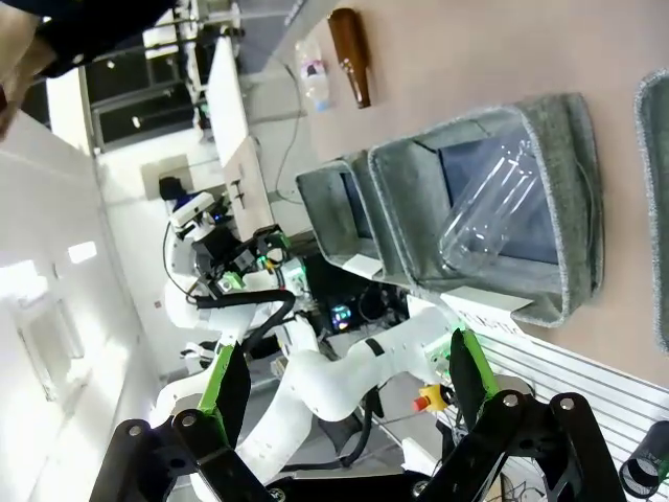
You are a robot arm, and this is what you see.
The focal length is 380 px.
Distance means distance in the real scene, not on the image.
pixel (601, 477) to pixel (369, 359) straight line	819 mm
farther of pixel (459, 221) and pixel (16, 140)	pixel (16, 140)
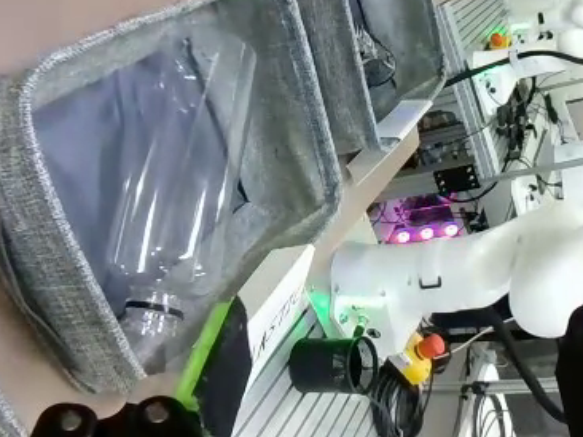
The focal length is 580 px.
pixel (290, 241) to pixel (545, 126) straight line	2234 mm
